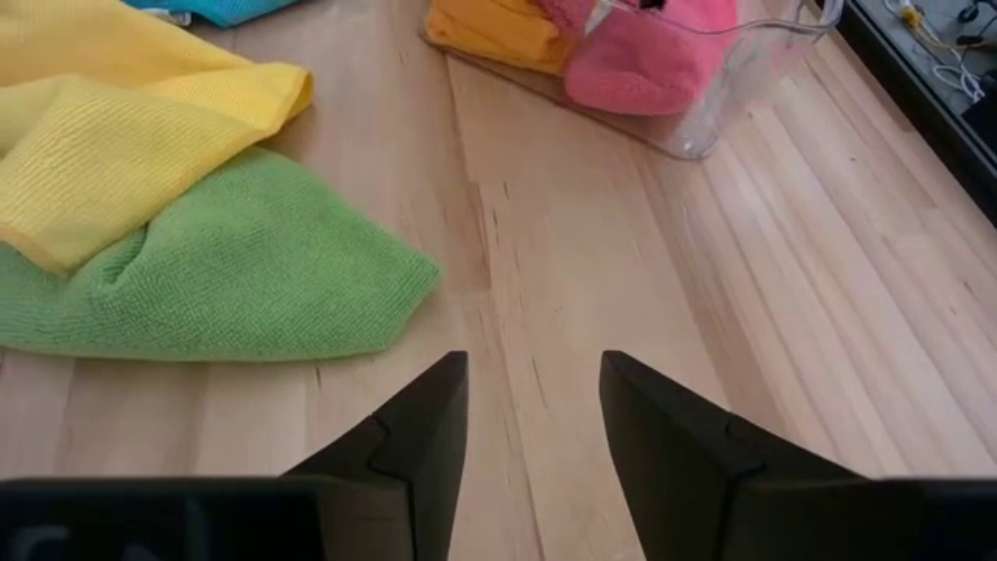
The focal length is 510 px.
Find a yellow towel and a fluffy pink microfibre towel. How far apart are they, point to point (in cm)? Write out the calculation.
Yellow towel: at (500, 30), depth ≈ 34.1 cm
Fluffy pink microfibre towel: at (642, 67), depth ≈ 32.0 cm
Gap in the image plane ≈ 9.6 cm
Depth gap = 34.1 − 32.0 = 2.1 cm
Total distance = √(gap in the image plane² + depth gap²) = √(9.6² + 2.1²) = 9.8 cm
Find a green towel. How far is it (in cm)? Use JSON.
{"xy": [257, 278], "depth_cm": 20.9}
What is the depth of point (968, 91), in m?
2.08
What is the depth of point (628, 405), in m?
0.09
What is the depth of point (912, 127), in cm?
41.4
